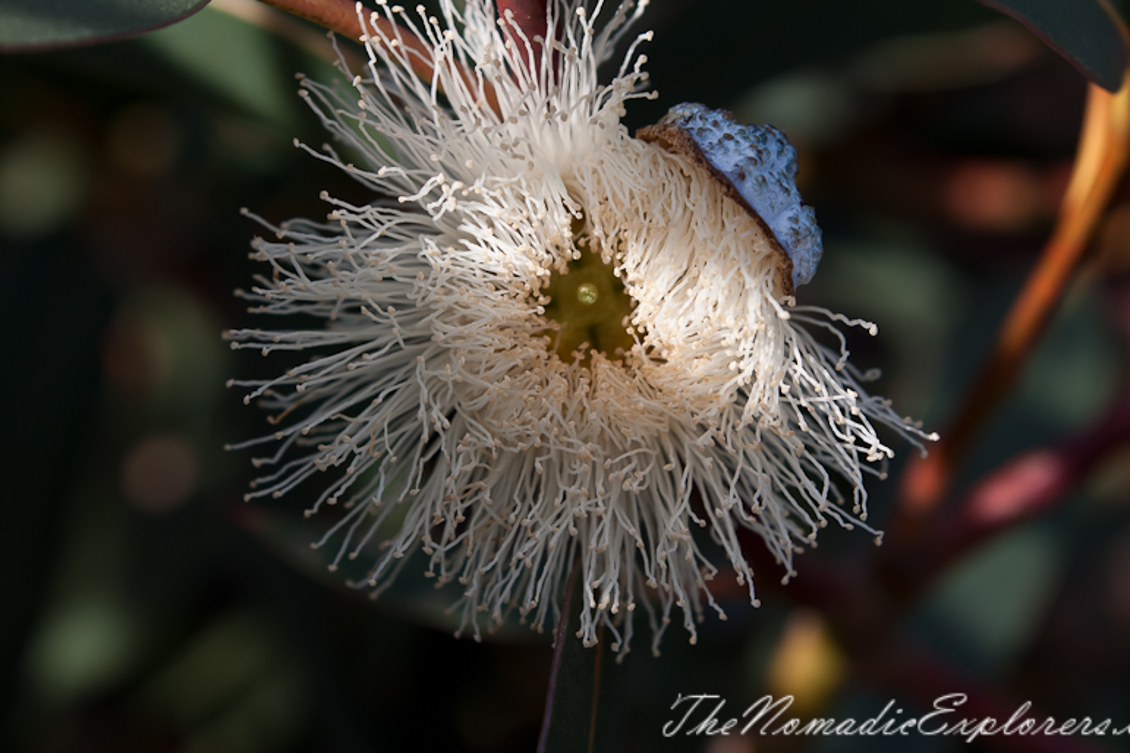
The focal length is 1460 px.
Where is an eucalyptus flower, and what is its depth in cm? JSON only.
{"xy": [556, 330], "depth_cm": 10.3}
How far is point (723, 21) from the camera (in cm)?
13.1
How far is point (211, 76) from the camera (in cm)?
11.7
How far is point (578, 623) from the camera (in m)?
0.100
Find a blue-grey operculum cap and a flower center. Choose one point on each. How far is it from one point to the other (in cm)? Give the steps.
Blue-grey operculum cap: at (748, 177), depth ≈ 8.9 cm
Flower center: at (588, 311), depth ≈ 10.3 cm
Difference in the image plane ≈ 1.2 cm
Depth difference = 10.3 - 8.9 = 1.4 cm
Straight-line distance = sqrt(difference in the image plane^2 + depth difference^2) = sqrt(1.2^2 + 1.4^2) = 1.8 cm
